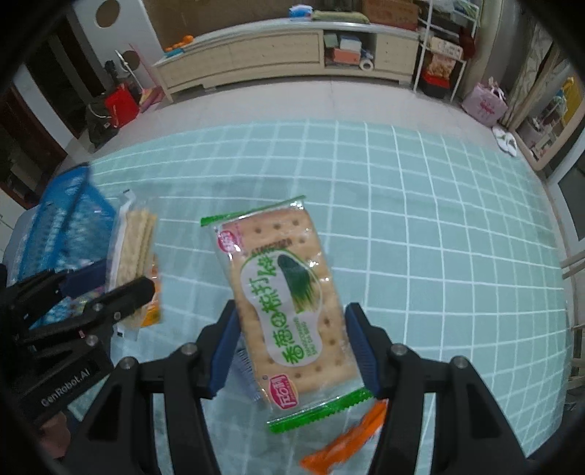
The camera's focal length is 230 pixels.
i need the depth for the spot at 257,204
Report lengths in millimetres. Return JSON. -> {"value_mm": 260}
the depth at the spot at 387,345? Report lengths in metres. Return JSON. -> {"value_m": 0.078}
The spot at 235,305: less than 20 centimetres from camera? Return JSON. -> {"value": true}
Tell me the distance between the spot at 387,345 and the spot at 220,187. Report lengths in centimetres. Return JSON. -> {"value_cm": 26.9}
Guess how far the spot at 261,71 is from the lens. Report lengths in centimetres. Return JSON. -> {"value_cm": 105.8}
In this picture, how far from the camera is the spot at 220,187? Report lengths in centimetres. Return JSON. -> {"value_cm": 27.8}
